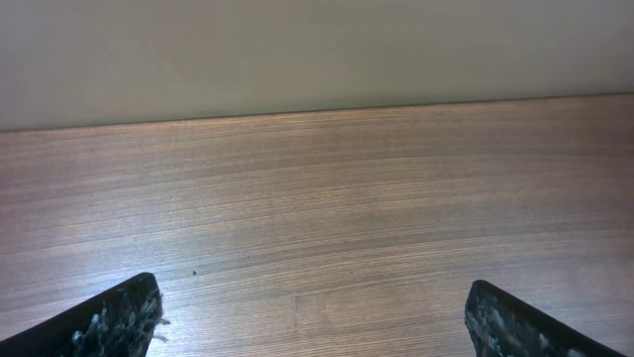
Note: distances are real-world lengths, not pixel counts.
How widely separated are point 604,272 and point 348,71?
0.455 metres

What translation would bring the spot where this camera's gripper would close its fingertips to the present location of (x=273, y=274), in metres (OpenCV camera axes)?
(-0.056, 0.090, 0.324)

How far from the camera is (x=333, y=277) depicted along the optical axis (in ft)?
1.379

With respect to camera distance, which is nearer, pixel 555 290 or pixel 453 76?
pixel 555 290

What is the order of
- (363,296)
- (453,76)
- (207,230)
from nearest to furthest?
(363,296)
(207,230)
(453,76)

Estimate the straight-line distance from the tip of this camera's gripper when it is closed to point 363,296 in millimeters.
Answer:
343

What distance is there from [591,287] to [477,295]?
0.483 m

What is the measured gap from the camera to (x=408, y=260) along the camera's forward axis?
0.434 m

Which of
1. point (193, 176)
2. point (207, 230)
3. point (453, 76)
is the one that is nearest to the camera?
point (207, 230)

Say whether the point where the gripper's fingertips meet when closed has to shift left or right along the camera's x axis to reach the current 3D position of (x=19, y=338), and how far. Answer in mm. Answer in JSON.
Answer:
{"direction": "left", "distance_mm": 53}

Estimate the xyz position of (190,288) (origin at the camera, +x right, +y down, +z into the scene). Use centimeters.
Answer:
(-16.2, 13.8, 40.7)

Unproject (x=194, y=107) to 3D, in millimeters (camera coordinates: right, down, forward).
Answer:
(-194, -113, 505)

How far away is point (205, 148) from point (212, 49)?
151 mm

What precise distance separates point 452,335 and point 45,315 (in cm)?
49.9

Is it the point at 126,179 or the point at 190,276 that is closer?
the point at 190,276

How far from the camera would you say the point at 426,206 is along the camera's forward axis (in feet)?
1.539

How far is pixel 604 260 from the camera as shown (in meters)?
0.446

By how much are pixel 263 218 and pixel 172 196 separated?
0.135 metres

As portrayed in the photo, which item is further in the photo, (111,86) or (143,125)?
(143,125)

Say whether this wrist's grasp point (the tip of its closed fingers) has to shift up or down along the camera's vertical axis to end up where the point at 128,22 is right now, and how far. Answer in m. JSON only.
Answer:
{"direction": "up", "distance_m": 0.213}

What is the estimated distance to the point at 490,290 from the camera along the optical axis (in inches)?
3.34

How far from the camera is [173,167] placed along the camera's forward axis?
479 mm

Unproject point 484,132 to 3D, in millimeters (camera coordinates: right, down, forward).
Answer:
(277, -78, 531)

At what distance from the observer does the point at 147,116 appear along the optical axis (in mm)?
509

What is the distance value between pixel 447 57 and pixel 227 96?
1.090 feet

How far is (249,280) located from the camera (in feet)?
1.361

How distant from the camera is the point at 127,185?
0.463m
